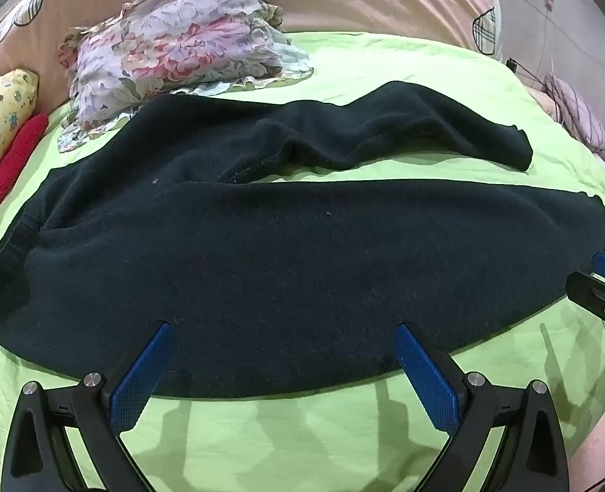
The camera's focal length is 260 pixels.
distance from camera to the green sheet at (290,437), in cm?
About 10.9 centimetres from the camera.
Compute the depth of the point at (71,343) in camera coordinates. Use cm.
Around 12.2 centimetres.
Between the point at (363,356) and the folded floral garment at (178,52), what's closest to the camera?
I'd say the point at (363,356).
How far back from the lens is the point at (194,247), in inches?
6.7 inches or so.
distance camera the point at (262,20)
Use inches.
The point at (262,20) sits about 12.5 inches away.
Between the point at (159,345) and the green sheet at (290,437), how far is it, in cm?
My estimate is 8.0 centimetres.
